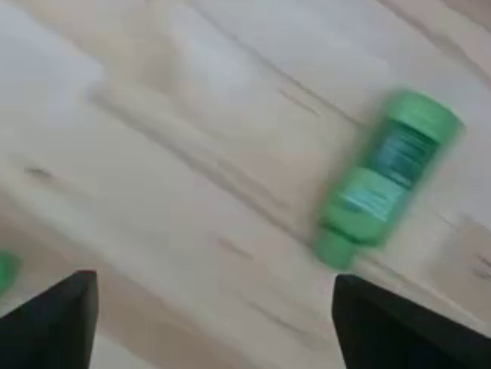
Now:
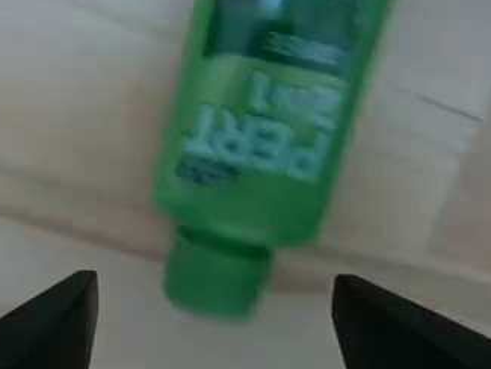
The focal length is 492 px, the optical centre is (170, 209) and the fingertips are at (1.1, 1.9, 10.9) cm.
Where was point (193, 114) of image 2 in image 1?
[347, 184]
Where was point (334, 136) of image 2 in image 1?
[396, 208]
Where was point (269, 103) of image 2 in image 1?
[378, 189]
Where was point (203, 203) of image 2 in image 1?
[340, 217]
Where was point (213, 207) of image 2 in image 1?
[344, 220]
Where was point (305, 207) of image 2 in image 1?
[378, 230]
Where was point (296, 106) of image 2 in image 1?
[387, 193]
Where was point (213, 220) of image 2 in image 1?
[343, 224]
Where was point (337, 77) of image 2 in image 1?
[404, 187]
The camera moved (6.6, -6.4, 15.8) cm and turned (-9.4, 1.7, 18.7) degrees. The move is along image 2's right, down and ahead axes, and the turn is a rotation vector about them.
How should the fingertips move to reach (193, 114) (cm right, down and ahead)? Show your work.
In image 1: (347, 184)
Lens distortion: small
Without the rotation = (347, 184) rotated by (9.4, -1.7, -18.7) degrees = (305, 49)
Parallax in x = 305 - 193 = 112 px
Pixels from centre = 305 - 170 = 135 px
Depth = (focal length · move right - pixels from centre · move ahead) / parallax = (492 · 6.6 - 135 · 15.8) / 112 = (3247.2 - 2133) / 112 = 1114.2 / 112 = 9.9 cm
Right of the camera = (x - centre x) · depth / focal length = (193 - 170) · 9.9 / 492 = 0.5 cm
Down from the camera = (y - centre y) · depth / focal length = (114 - 209) · 9.9 / 492 = -1.9 cm
Offset = (right, down, depth) - fingertips = (0.5, -1.9, 9.9) - (1.1, 1.9, 10.9) = (-0.6, -3.8, -1.0) cm
Between the fingers? no
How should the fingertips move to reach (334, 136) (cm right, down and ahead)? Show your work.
In image 1: (396, 208)
Lens distortion: small
Without the rotation = (396, 208) rotated by (9.4, -1.7, -18.7) degrees = (359, 57)
Parallax in y = 57 - 136 = -79 px
Pixels from centre = 57 - 209 = -152 px
Depth = (focal length · move down - pixels from centre · move ahead) / parallax = (492 · (-6.4) - (-152) · 15.8) / (-79) = (-3148.8 - (-2401.6)) / (-79) = -747.2 / (-79) = 9.5 cm
Right of the camera = (x - centre x) · depth / focal length = (334 - 170) · 9.5 / 492 = 3.2 cm
Down from the camera = (y - centre y) · depth / focal length = (136 - 209) · 9.5 / 492 = -1.4 cm
Offset = (right, down, depth) - fingertips = (3.2, -1.4, 9.5) - (1.1, 1.9, 10.9) = (2.1, -3.3, -1.4) cm
Between the fingers? no
